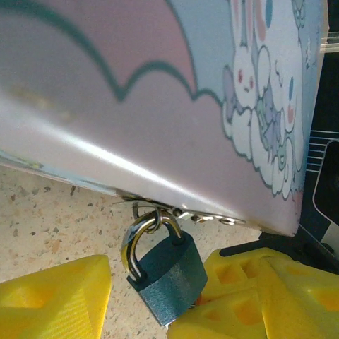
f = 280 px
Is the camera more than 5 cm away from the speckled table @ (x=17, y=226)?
yes
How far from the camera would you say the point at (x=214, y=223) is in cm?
25.6 cm
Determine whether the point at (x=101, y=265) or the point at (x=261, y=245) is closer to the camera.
the point at (x=101, y=265)
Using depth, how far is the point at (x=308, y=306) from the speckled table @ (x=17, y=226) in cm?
9.9 cm
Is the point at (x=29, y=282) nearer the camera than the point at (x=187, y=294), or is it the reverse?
the point at (x=29, y=282)
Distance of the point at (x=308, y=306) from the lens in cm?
5.9 cm
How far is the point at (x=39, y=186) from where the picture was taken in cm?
10.9 cm
